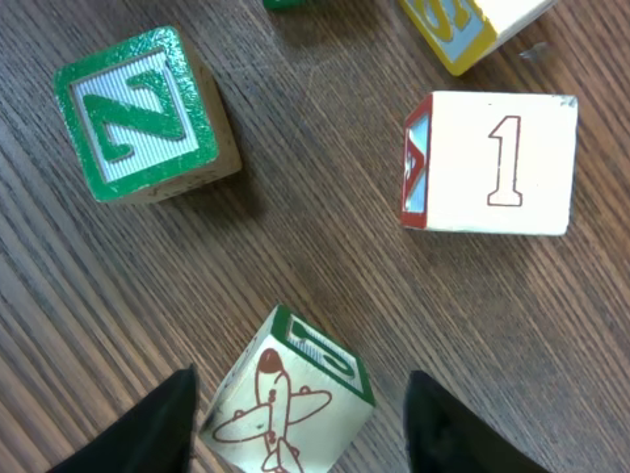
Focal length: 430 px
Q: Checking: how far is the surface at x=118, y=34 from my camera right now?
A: 0.12 m
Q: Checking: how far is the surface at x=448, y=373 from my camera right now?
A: 0.12 m
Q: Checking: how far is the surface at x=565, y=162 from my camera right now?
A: 0.09 m
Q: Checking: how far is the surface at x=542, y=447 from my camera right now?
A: 0.13 m
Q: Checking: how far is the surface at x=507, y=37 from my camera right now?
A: 0.10 m
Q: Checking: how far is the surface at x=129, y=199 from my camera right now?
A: 0.10 m
